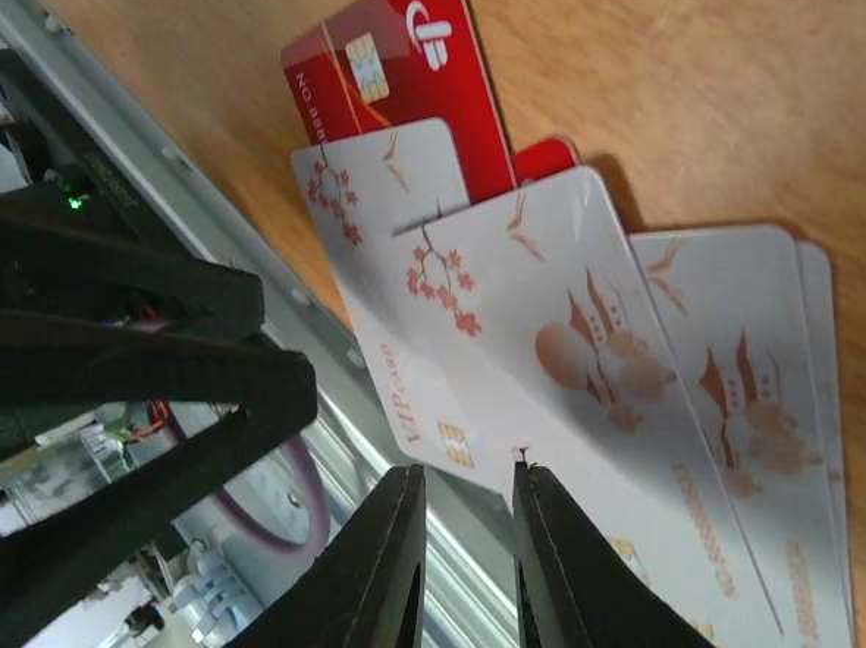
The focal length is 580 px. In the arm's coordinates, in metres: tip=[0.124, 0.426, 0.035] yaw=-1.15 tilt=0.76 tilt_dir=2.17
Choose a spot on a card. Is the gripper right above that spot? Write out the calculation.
Card: at (397, 60)
Where the gripper would land: (552, 422)
Gap right in the picture ≈ -0.039 m
Gap up in the picture ≈ 0.060 m
Picture right, in the arm's axes = (cos(yaw), sin(yaw)) = (cos(-1.15), sin(-1.15)) = (0.408, -0.913)
Picture up, in the arm's axes = (-sin(yaw), cos(yaw)) = (0.913, 0.408)
Move = gap right * picture right + gap up * picture up = -0.039 * (0.408, -0.913) + 0.060 * (0.913, 0.408) = (0.039, 0.060) m
New position = tip + move = (0.124, 0.426) + (0.039, 0.060) = (0.163, 0.486) m
Distance to move = sqrt(0.039^2 + 0.060^2) = 0.072 m
Lined up (within 0.02 m)? 0.072 >= 0.02, so no
